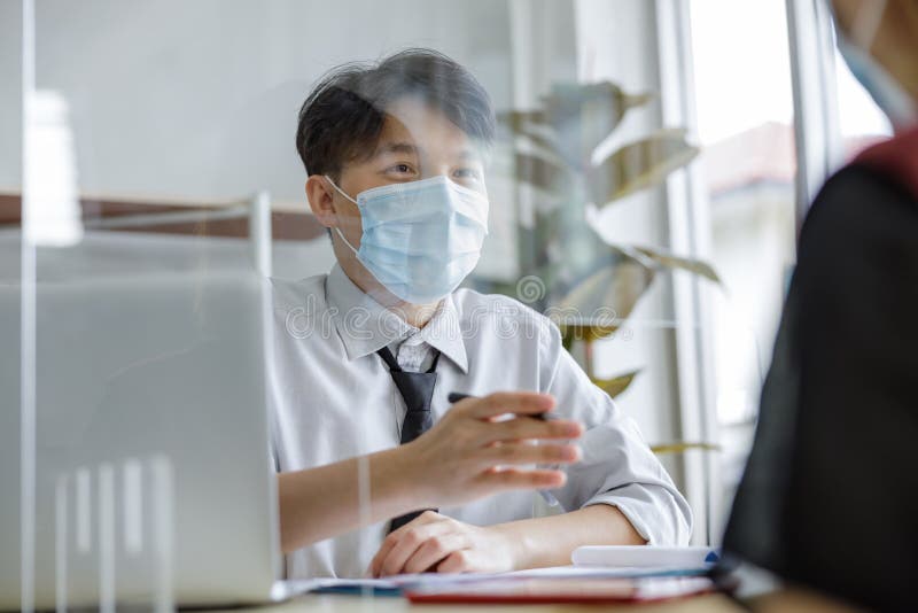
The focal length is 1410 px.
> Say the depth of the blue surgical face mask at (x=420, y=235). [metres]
1.791
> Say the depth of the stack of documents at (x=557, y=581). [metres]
1.493
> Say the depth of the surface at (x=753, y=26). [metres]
1.989
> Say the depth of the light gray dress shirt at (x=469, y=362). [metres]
1.800
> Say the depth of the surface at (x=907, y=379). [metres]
1.170
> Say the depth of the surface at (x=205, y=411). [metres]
1.489
